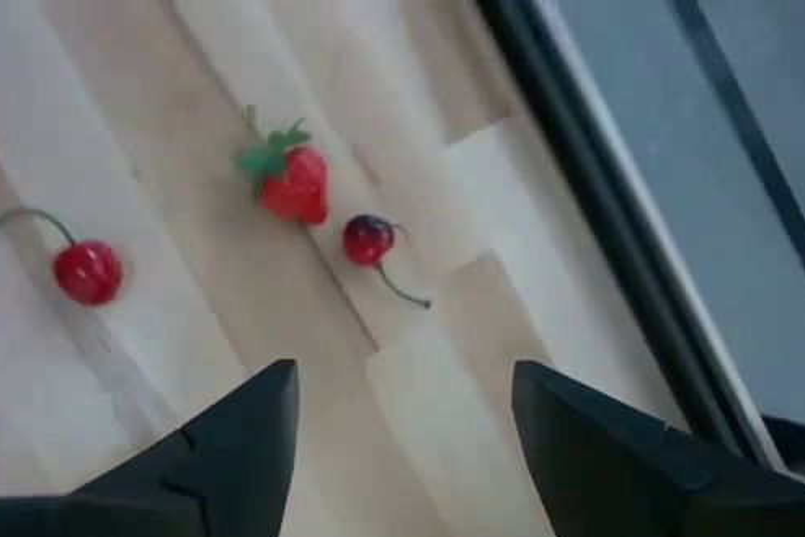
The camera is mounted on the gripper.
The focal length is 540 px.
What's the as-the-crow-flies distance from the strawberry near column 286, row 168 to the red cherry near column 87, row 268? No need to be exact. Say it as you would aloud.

nine centimetres

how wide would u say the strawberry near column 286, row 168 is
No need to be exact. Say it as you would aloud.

three centimetres

